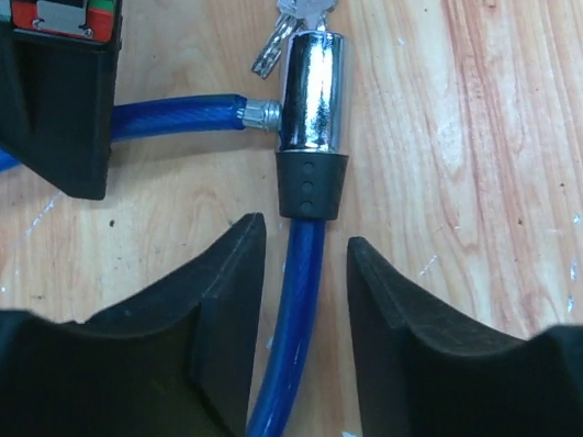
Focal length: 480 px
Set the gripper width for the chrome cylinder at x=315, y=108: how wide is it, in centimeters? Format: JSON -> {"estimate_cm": 2.1}
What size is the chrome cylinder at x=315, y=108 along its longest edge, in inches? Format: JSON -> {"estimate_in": 1.6}
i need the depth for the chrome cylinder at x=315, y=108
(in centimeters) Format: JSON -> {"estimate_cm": 15.3}
